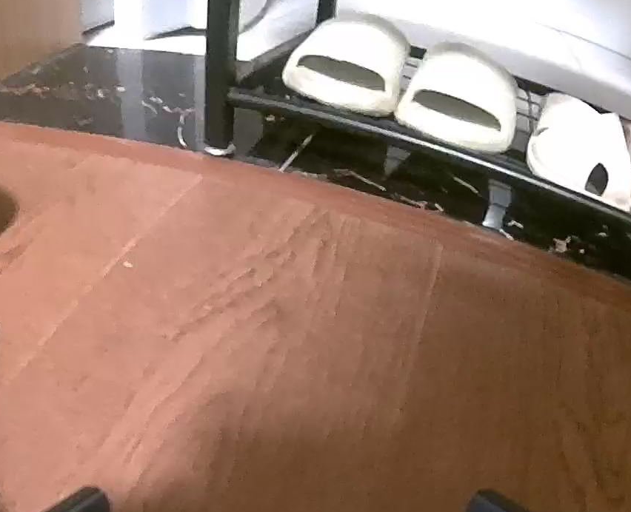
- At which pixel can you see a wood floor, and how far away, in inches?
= (318, 334), 12.3 inches
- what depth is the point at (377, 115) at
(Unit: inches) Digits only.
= 19.0
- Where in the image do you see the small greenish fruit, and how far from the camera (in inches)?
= not in this picture
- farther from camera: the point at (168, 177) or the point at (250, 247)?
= point at (168, 177)
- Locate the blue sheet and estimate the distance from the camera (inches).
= no blue sheet visible
